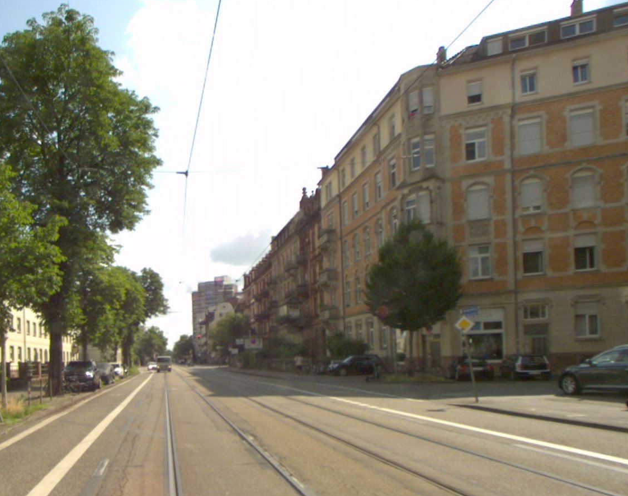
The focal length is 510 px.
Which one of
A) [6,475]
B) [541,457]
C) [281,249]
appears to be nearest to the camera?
[6,475]

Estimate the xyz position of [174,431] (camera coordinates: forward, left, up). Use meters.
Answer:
(10.79, 3.08, -4.09)

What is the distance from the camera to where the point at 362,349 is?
40.4m

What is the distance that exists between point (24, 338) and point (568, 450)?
166ft

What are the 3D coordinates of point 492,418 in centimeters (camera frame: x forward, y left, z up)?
(1394, -430, -432)

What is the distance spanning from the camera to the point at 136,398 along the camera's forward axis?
19723 millimetres

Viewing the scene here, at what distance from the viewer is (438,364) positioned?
33965 millimetres

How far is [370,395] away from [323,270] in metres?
33.2

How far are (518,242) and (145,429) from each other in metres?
30.9

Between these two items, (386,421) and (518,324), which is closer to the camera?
(386,421)

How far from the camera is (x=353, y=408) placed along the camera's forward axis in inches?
617

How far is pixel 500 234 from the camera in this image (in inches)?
1476

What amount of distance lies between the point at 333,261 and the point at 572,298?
23.2m

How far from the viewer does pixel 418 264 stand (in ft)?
102

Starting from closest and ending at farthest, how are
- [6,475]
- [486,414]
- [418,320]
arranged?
[6,475] < [486,414] < [418,320]

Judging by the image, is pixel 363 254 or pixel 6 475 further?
pixel 363 254

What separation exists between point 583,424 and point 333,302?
42.6m

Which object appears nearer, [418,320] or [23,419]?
[23,419]

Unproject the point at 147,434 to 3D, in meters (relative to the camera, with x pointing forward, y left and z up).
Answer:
(10.27, 3.56, -4.01)

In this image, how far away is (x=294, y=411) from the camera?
14.9 m

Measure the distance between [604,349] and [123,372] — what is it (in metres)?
35.4

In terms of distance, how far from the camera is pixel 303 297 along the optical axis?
213 ft

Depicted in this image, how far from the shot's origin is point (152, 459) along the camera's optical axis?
775 centimetres
